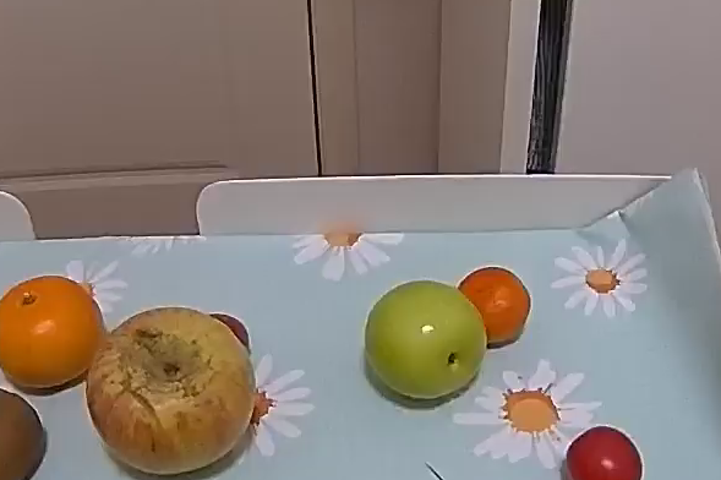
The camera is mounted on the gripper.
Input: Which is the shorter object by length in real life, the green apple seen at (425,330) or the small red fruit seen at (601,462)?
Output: The small red fruit
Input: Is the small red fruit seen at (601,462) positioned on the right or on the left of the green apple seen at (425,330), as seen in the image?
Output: Right
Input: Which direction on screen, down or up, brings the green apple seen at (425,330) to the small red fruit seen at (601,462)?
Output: Down
